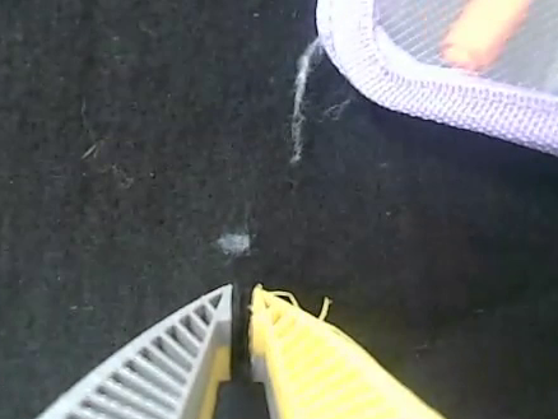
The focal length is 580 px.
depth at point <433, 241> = 13.0 centimeters.
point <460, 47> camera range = 12.9 centimeters.
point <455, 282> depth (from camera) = 12.9 centimeters.
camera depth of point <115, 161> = 13.7 centimeters.
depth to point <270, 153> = 13.4 centimeters.
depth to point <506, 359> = 12.7 centimeters.
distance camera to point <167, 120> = 13.6 centimeters.
